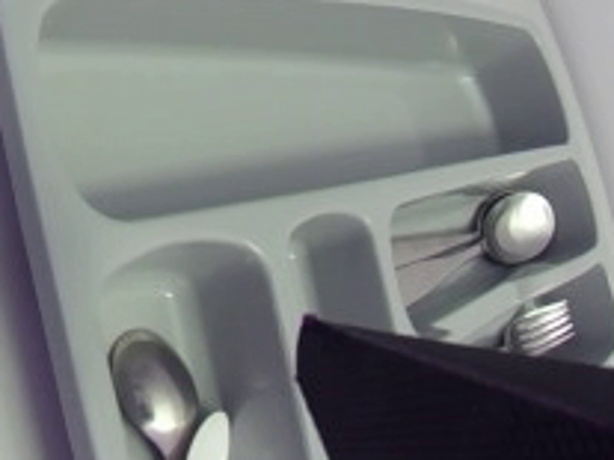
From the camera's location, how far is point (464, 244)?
0.370 meters

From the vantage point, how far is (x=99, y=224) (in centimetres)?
17.4

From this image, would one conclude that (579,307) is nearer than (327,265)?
No

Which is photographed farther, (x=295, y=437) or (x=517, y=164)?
(x=517, y=164)

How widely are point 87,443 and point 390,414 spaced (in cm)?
10.2

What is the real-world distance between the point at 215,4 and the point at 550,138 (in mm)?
266

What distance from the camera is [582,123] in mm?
638

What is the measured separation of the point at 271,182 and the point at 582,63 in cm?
51.0

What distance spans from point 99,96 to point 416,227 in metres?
0.184

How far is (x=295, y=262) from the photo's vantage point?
254mm

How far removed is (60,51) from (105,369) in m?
0.110

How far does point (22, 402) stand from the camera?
0.180 metres

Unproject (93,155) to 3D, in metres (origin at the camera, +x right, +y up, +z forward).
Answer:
(-0.071, 0.025, 0.216)

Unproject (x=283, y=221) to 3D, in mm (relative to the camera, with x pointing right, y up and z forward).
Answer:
(-8, 3, 215)

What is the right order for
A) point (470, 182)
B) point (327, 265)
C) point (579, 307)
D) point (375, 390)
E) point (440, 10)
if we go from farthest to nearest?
point (579, 307) → point (440, 10) → point (470, 182) → point (327, 265) → point (375, 390)

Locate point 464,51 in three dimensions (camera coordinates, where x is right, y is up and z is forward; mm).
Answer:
(101, 105, 400)

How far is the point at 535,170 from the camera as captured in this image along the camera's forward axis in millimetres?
363

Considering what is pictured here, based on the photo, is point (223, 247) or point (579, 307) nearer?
point (223, 247)

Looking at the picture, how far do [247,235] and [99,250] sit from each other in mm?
49

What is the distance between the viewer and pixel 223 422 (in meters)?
0.214

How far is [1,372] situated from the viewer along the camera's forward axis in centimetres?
17.8

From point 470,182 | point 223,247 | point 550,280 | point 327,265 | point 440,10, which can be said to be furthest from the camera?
point 550,280

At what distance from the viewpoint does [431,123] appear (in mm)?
388
